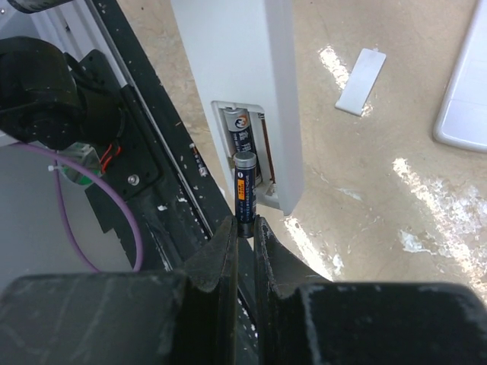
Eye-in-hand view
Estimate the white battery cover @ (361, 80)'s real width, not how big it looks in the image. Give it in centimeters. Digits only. 2.5
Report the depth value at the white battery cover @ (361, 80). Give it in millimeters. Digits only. 287
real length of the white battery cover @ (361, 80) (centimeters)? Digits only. 6.4
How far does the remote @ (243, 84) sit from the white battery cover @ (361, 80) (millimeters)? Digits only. 223
